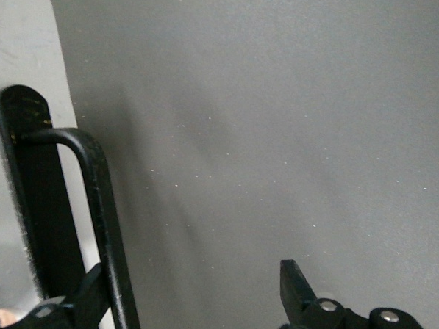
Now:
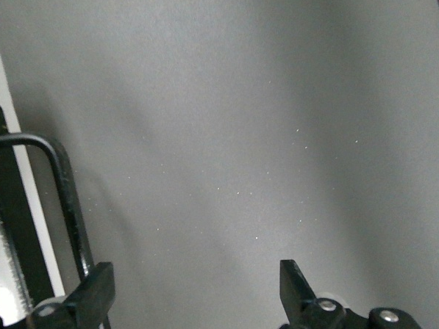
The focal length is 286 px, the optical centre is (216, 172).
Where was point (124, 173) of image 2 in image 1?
[280, 160]
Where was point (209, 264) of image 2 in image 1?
[374, 278]
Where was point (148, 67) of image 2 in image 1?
[318, 33]
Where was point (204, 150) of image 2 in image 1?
[382, 135]
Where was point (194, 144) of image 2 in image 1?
[369, 126]
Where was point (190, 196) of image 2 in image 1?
[358, 191]
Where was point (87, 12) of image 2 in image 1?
out of view
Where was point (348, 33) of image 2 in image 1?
out of view
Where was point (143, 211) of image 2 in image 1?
[298, 206]
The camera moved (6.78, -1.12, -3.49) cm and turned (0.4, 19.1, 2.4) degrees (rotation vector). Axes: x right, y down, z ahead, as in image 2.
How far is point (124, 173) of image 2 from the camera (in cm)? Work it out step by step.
In image 1: (280, 160)
Lens distortion: small
Without the rotation = (280, 160) rotated by (-0.4, -19.1, -2.4) degrees = (183, 162)
Parallax in x = 183 - 124 = 59 px
Pixels from centre = 183 - 216 = -33 px
Depth = (focal length * move right - pixels from centre * move ahead) / parallax = (286 * 6.78 - (-33) * (-3.49)) / 59 = (1939.08 - 115.17) / 59 = 1823.91 / 59 = 30.9 cm
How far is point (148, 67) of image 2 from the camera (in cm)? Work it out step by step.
In image 1: (318, 33)
Lens distortion: small
Without the rotation = (318, 33) rotated by (-0.4, -19.1, -2.4) degrees = (213, 41)
Parallax in x = 213 - 148 = 65 px
Pixels from centre = 213 - 216 = -3 px
Depth = (focal length * move right - pixels from centre * move ahead) / parallax = (286 * 6.78 - (-3) * (-3.49)) / 65 = (1939.08 - 10.47) / 65 = 1928.61 / 65 = 29.7 cm
